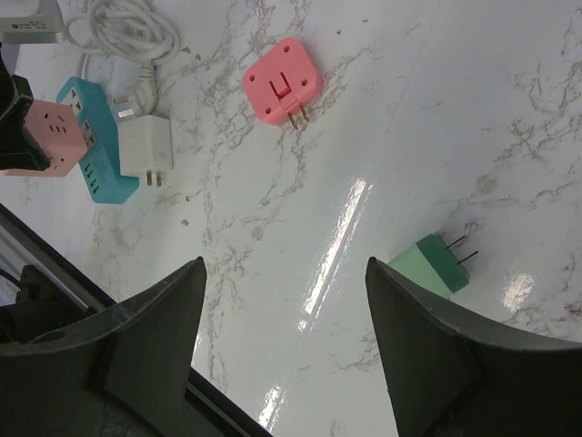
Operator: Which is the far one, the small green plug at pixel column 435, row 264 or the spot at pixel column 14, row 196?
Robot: The spot at pixel column 14, row 196.
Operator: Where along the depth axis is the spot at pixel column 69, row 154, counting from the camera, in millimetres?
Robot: About 362 millimetres.
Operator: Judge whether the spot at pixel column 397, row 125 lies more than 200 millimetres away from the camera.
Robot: Yes.
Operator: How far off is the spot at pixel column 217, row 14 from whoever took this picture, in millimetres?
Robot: About 356 millimetres.
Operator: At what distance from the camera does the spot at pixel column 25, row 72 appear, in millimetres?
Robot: About 532 millimetres.
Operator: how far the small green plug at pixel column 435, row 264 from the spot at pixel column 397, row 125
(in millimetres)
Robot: About 110 millimetres.
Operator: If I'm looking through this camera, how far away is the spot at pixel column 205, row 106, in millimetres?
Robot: About 365 millimetres.
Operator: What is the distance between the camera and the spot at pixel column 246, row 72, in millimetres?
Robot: About 320 millimetres.
